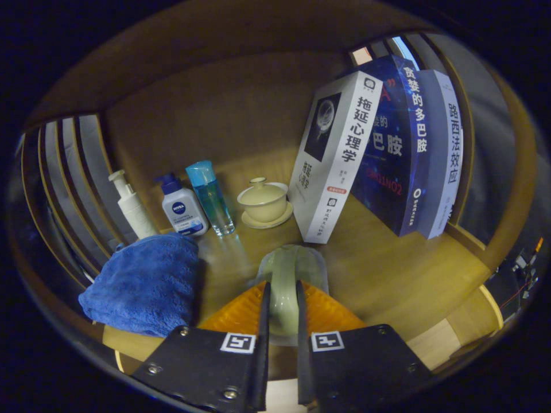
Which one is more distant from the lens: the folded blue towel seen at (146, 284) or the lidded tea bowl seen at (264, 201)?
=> the lidded tea bowl
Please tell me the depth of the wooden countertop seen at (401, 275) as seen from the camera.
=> 159 millimeters
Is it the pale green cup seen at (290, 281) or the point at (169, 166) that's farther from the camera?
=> the point at (169, 166)
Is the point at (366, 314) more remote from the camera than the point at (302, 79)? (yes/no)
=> no
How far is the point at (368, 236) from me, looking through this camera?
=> 233 millimeters
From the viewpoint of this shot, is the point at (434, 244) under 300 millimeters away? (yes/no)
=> yes
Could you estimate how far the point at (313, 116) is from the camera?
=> 278 millimeters
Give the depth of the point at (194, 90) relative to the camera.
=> 260 millimeters
